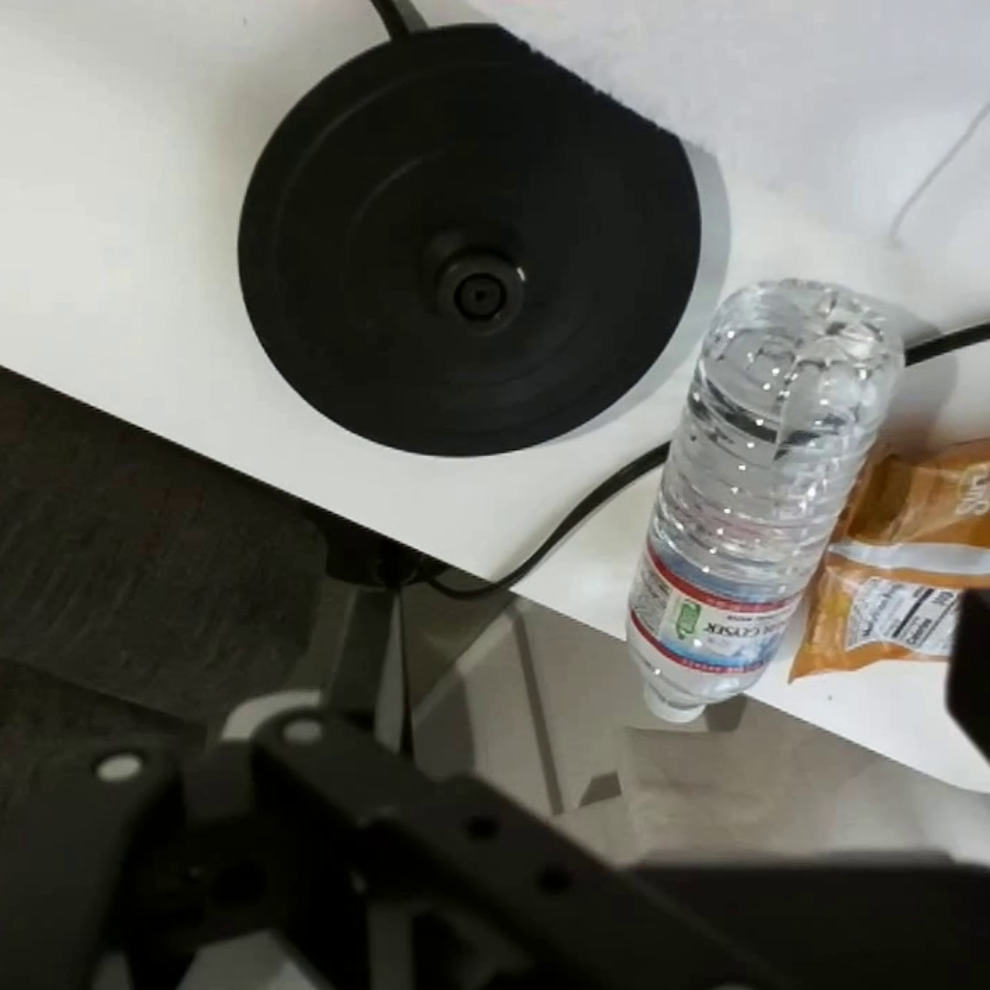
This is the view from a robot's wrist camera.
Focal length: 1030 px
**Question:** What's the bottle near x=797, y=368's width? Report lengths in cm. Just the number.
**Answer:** 6.1

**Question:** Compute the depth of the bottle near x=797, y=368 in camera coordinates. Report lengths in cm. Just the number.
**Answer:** 31.2

